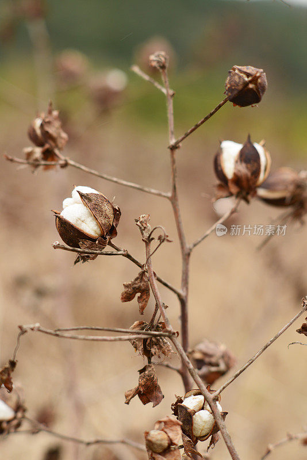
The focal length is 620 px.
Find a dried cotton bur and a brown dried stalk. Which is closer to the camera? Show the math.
Dried cotton bur: at (87, 221), depth ≈ 33.4 cm
Brown dried stalk: at (76, 440), depth ≈ 41.8 cm
Compare the depths: 33.4 < 41.8
Closer: dried cotton bur
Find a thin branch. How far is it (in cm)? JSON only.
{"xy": [179, 232], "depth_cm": 37.4}
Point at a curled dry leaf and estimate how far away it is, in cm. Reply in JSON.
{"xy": [151, 342], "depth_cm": 32.0}
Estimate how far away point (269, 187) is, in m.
0.49
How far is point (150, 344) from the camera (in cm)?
32.0
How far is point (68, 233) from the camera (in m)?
0.33
